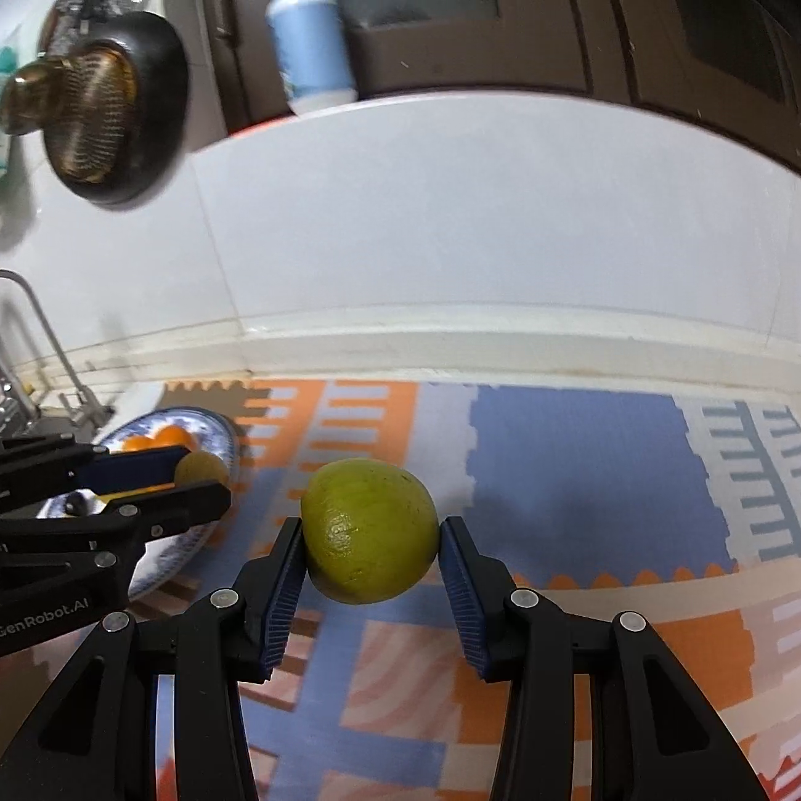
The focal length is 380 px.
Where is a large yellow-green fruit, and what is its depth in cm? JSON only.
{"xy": [368, 516], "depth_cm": 9.9}
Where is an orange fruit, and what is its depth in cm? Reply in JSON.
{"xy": [174, 435], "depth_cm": 28.3}
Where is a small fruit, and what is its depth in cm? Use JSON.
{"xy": [201, 466], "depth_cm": 15.7}
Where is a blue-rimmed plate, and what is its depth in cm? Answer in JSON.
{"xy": [163, 560], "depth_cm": 21.6}
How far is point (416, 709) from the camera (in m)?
0.142
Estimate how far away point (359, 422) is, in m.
0.306
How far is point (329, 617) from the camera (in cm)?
18.8
